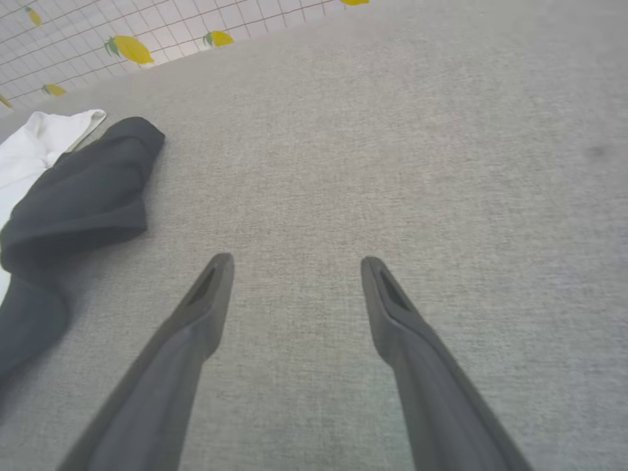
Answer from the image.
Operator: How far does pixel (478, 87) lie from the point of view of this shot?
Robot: ~21.8 cm
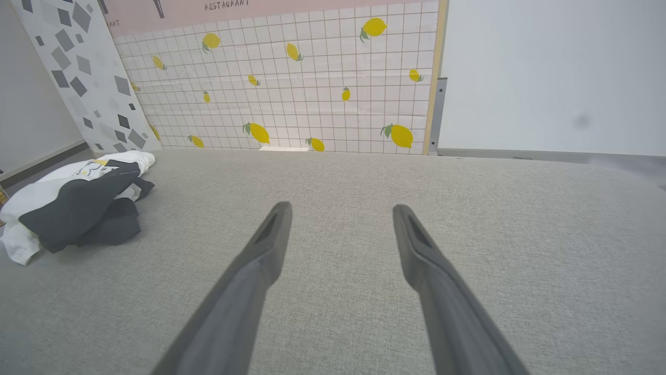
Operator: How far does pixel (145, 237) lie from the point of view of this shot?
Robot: ~32.2 cm
